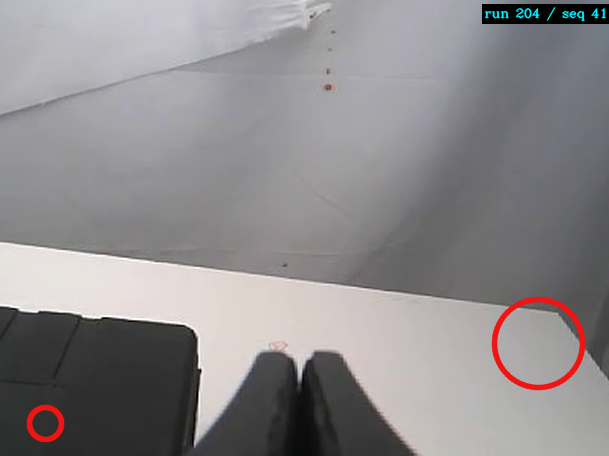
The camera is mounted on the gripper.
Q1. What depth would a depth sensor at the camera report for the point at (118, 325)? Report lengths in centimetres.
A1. Approximately 47.8 centimetres.

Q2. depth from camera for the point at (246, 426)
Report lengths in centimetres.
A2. Approximately 9.0 centimetres.

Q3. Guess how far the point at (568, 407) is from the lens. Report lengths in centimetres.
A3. Approximately 58.6 centimetres.

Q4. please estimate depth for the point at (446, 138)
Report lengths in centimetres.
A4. Approximately 98.7 centimetres.

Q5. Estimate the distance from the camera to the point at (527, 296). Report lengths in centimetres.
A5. Approximately 107.5 centimetres.

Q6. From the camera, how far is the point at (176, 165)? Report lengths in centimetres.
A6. Approximately 97.6 centimetres.

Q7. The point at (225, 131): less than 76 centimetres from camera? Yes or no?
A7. No.

